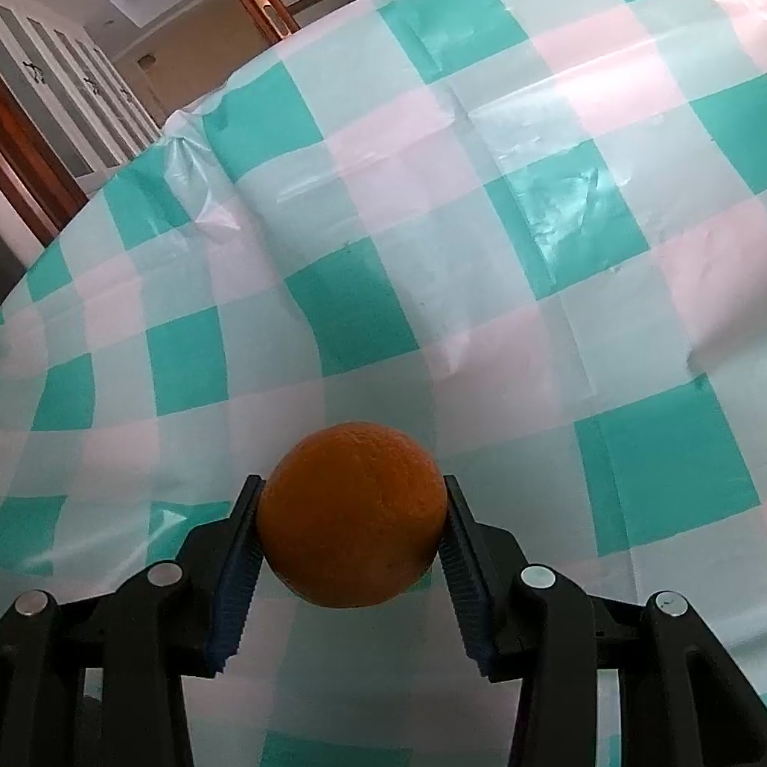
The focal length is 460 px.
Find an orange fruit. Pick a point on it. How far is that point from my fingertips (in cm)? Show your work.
Where the fingertips would meet: pixel (354, 503), depth: about 12.9 cm
Orange fruit: pixel (354, 508), depth: about 9.3 cm
Ahead = object depth - fingertip depth = 9.3 - 12.9 = -3.6 cm
Right of the fingertips: about 0.0 cm
Down from the fingertips: about -0.9 cm
Distance = sqrt(ahead^2 + right^2 + down^2) = sqrt((-3.6)^2 + 0.0^2 + (-0.9)^2) = 3.7 cm
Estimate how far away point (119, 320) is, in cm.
27.3
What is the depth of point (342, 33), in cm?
18.2
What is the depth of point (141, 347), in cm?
26.8
